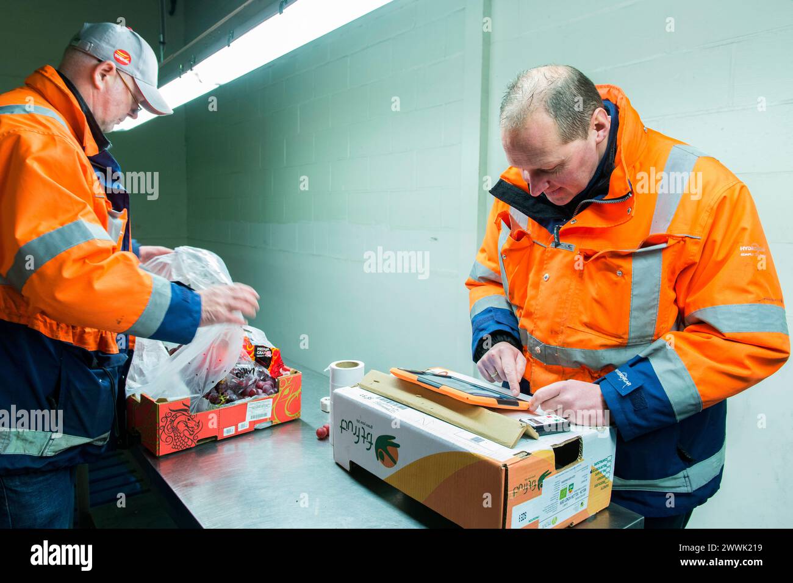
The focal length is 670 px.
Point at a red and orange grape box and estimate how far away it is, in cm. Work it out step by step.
Position in the image: (221, 404)
Opposite edges: (132, 433), (300, 377)
Size in the image = √((300 - 132)² + (433 - 377)²) = 177 px
Actual size ≈ 39.5 cm
Depth = focal length · actual size / size in the image = 670 · 39.5 / 177 = 149.5 cm
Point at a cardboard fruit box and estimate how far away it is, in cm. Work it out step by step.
Position in the image: (473, 464)
Opposite edges: (333, 433), (609, 495)
Size in the image = √((609 - 333)² + (495 - 433)²) = 283 px
Actual size ≈ 44.7 cm
Depth = focal length · actual size / size in the image = 670 · 44.7 / 283 = 105.8 cm
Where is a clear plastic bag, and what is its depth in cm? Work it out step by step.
Position in the image: (199, 351)
Opposite edges: (177, 397), (202, 250)
Size in the image = √((202 - 177)² + (397 - 250)²) = 149 px
Actual size ≈ 32.9 cm
Depth = focal length · actual size / size in the image = 670 · 32.9 / 149 = 147.9 cm
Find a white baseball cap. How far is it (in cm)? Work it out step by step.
Position in the image: (124, 58)
Opposite edges: (86, 22), (173, 110)
Size in the image = √((173 - 86)² + (110 - 22)²) = 124 px
Actual size ≈ 24.3 cm
Depth = focal length · actual size / size in the image = 670 · 24.3 / 124 = 131.3 cm
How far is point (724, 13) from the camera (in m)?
1.356
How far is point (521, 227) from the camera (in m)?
1.288
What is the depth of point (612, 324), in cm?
115.3
